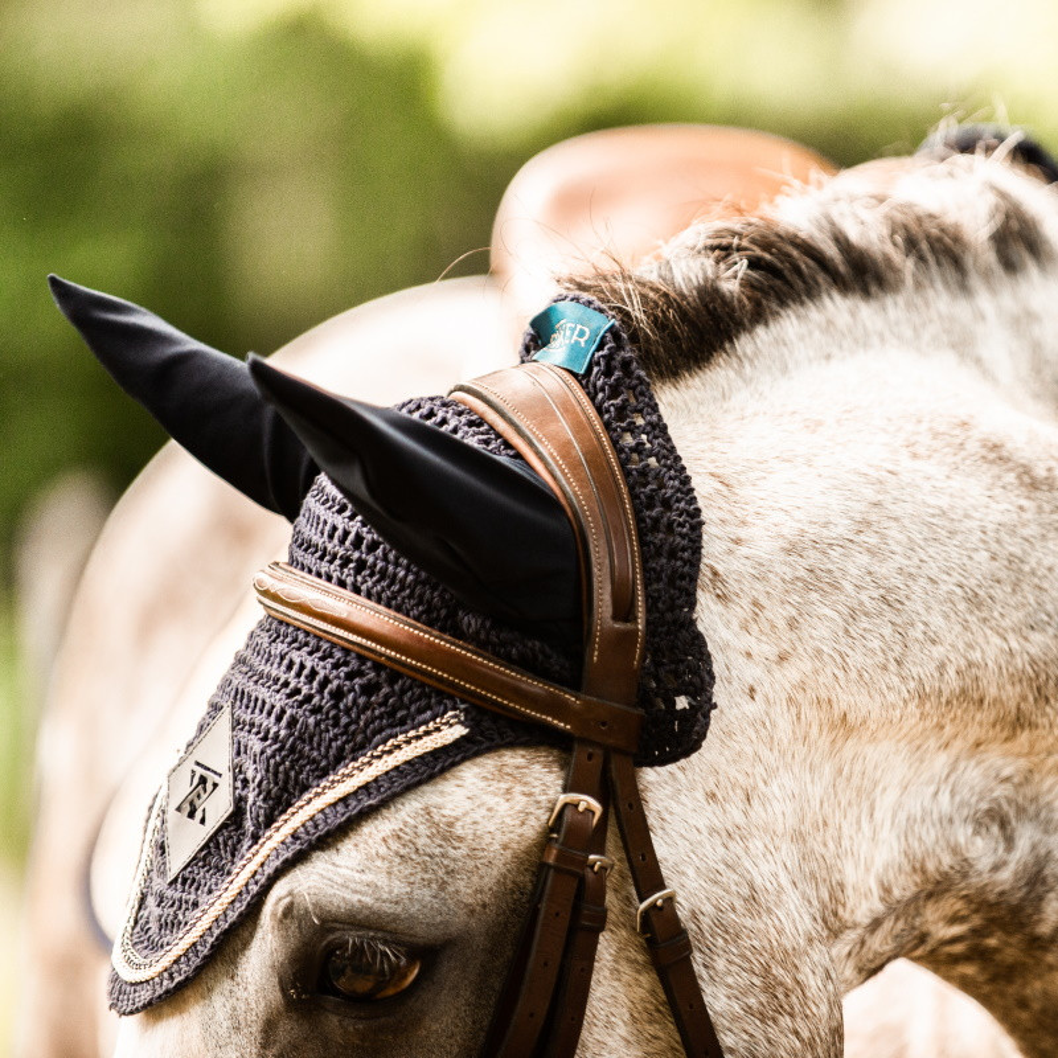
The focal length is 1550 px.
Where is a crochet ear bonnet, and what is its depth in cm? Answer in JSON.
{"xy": [401, 558], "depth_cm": 67.0}
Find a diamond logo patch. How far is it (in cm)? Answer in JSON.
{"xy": [199, 792], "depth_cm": 68.3}
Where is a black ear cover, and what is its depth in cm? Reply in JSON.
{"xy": [442, 503], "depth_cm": 62.1}
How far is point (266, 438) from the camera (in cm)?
74.6
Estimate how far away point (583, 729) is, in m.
0.670
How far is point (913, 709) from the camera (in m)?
0.739
